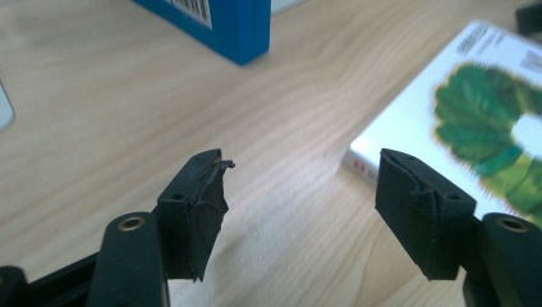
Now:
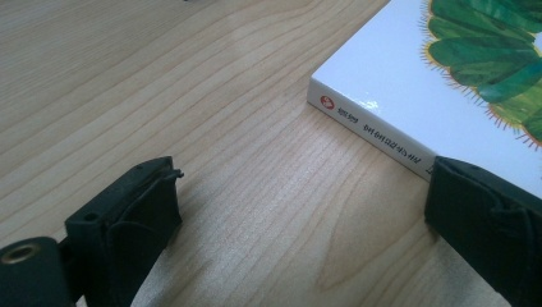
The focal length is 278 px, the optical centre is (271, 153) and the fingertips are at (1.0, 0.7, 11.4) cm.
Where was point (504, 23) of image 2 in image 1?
[489, 114]
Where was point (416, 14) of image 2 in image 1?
[426, 101]
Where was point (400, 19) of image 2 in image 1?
[415, 104]
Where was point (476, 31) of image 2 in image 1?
[470, 118]
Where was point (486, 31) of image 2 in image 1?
[477, 119]
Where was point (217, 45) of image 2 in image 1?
[269, 107]
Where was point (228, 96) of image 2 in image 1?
[281, 154]
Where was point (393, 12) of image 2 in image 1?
[409, 97]
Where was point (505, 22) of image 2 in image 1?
[490, 113]
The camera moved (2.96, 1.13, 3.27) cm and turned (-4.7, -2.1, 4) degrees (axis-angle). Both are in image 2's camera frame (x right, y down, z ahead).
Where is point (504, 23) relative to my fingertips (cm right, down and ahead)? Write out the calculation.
Same point in image 1: (489, 114)
Lens distortion: small
Corrected for the turn = (489, 114) rotated by (4.7, 2.1, -4) degrees = (506, 73)
Disparity in y = 73 − 23 = 50 px
Pixels from centre = 73 − 153 = -80 px
Depth = (focal length × move down − pixels from centre × move ahead) / disparity = (278 × 1.13 − (-80) × 3.27) / 50 = (314.14 − (-261.6)) / 50 = 575.74 / 50 = 11.5 cm
Right of the camera = (x − centre x) × depth / focal length = (504 − 271) × 11.5 / 278 = 9.6 cm
Down from the camera = (y − centre y) × depth / focal length = (23 − 153) × 11.5 / 278 = -5.4 cm
Offset = (right, down, depth) − fingertips = (9.6, -5.4, 11.5) − (1.0, 0.7, 11.4) = (8.6, -6.1, 0.1) cm
Is that point where the fingertips would close? no
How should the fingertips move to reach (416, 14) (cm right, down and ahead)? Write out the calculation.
Same point in image 1: (426, 101)
Lens distortion: small
Corrected for the turn = (426, 101) rotated by (4.7, 2.1, -4) degrees = (438, 64)
Disparity in y = 64 − 14 = 50 px
Pixels from centre = 64 − 153 = -89 px
Depth = (focal length × move down − pixels from centre × move ahead) / disparity = (278 × 1.13 − (-89) × 3.27) / 50 = (314.14 − (-291.03)) / 50 = 605.17 / 50 = 12.1 cm
Right of the camera = (x − centre x) × depth / focal length = (416 − 271) × 12.1 / 278 = 6.3 cm
Down from the camera = (y − centre y) × depth / focal length = (14 − 153) × 12.1 / 278 = -6.0 cm
Offset = (right, down, depth) − fingertips = (6.3, -6.0, 12.1) − (1.0, 0.7, 11.4) = (5.3, -6.7, 0.7) cm
Is that point where the fingertips would close? no
